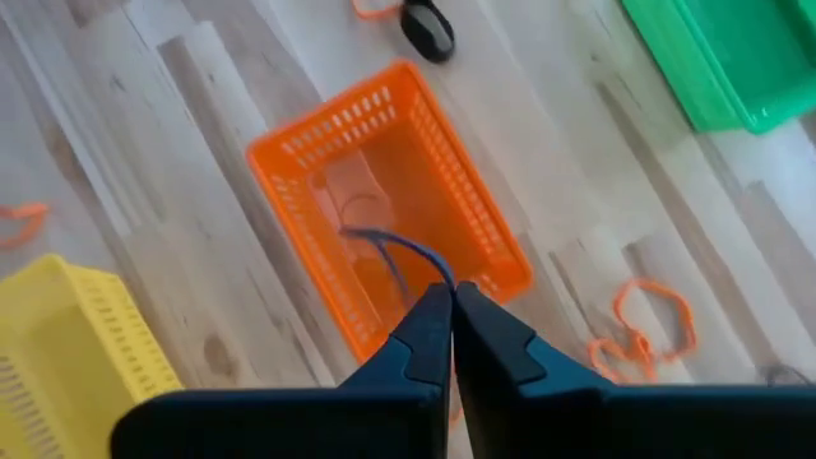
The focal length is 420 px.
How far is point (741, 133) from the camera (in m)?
0.296
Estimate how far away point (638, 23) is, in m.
0.293
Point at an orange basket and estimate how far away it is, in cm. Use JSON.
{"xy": [366, 166], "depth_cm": 29.3}
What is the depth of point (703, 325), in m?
0.292
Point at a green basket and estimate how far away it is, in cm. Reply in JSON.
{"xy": [732, 46], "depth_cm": 29.4}
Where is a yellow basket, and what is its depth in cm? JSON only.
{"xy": [83, 362], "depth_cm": 28.7}
